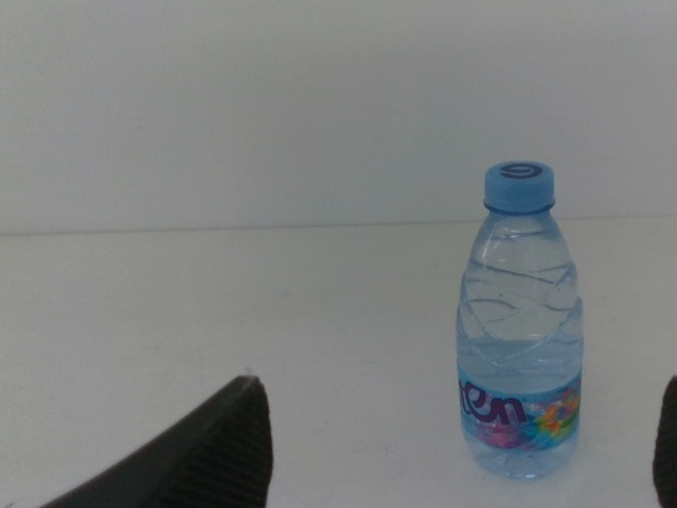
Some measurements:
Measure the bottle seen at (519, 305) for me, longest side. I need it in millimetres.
163

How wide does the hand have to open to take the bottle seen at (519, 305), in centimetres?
5.9

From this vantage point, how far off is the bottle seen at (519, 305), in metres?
0.298

